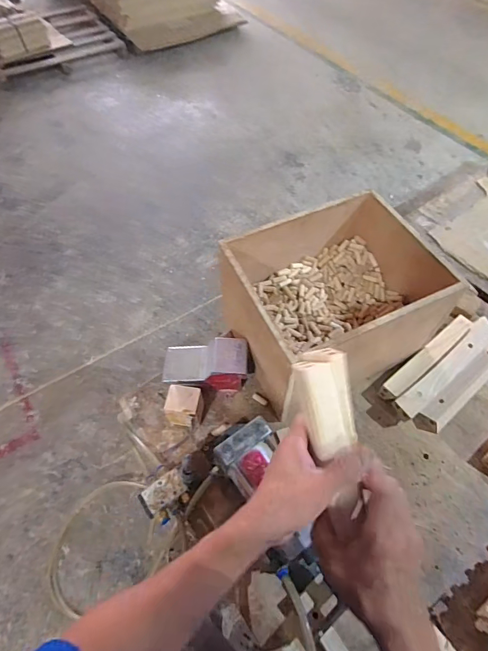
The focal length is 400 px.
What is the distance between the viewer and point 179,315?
1858 millimetres

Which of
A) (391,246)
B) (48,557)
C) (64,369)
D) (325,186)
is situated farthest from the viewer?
(325,186)

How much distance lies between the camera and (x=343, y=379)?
444 millimetres

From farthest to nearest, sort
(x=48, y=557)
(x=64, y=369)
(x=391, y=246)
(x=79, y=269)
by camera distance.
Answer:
1. (x=79, y=269)
2. (x=64, y=369)
3. (x=48, y=557)
4. (x=391, y=246)

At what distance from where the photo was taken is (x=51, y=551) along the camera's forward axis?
52.86 inches

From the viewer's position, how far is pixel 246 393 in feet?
2.573

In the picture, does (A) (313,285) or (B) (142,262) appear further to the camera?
(B) (142,262)

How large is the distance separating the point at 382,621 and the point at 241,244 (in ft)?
1.719

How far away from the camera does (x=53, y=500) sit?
140.5cm

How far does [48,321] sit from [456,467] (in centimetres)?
170.4

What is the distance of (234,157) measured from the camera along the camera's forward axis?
259.6cm

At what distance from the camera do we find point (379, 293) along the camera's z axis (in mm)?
808

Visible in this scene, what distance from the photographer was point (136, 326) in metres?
1.781

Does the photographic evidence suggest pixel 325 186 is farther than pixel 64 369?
Yes

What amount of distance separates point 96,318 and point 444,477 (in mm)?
1569

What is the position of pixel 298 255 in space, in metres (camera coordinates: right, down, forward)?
(0.109, -0.145, 0.802)

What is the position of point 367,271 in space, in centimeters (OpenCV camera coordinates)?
(25.3, -11.4, 81.3)

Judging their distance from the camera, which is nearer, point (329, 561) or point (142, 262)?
point (329, 561)

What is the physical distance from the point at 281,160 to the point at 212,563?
2.501 metres

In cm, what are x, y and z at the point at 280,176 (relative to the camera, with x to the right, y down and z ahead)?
(21.1, -88.7, 230.7)

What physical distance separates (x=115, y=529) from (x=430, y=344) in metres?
1.212

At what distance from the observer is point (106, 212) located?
2.288 metres

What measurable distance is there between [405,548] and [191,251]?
1809 mm
